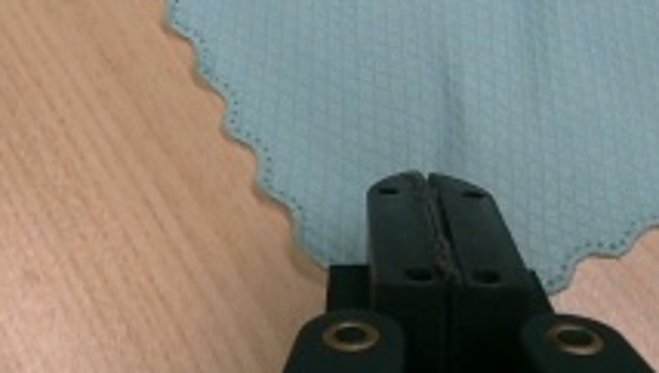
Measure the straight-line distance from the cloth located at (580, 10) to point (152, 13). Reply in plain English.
Approximately 87 millimeters.
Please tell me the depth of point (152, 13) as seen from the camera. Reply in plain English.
Roughly 136 millimeters.
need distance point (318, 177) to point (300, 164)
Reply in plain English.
Just about 4 millimeters.
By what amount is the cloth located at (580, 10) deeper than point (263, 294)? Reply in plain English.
My estimate is 27 millimeters.
